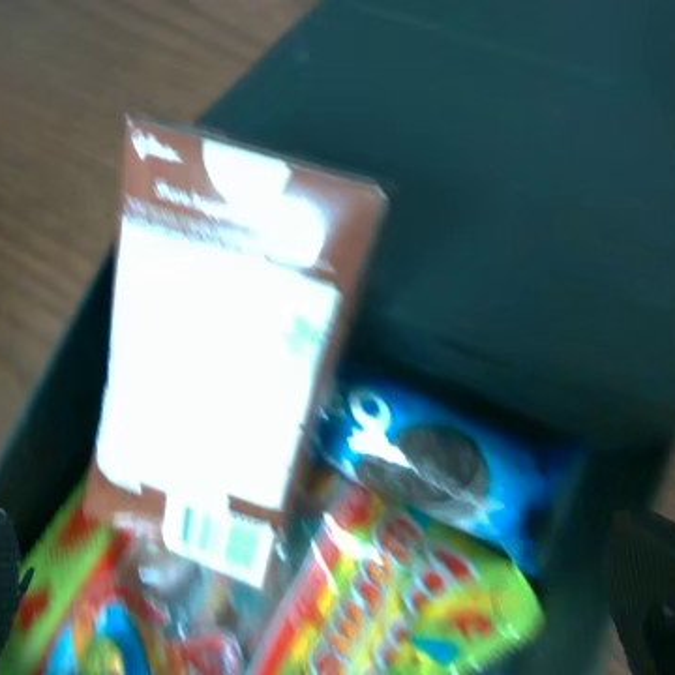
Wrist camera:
**Forward gap along the approach axis between gripper tips and the brown packet at x=248, y=224 (metres)? Format: JSON**
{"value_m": 0.092}

**Looking through the gripper camera, what's the vertical distance between the gripper's aim line and the brown packet at x=248, y=224 (metres)? Format: JSON Count up as positive.**
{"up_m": 0.029}

**Lateral offset direction of the brown packet at x=248, y=224 relative to the TCP: left or right? Format: JSON**
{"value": "left"}

